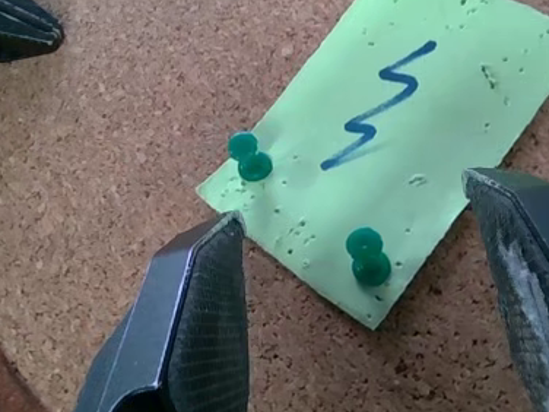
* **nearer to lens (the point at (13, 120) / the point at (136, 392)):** the point at (136, 392)
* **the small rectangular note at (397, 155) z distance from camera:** 0.131 metres
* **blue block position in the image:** no blue block in view
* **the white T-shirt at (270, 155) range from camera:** not in this picture
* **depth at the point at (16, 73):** 0.167 metres
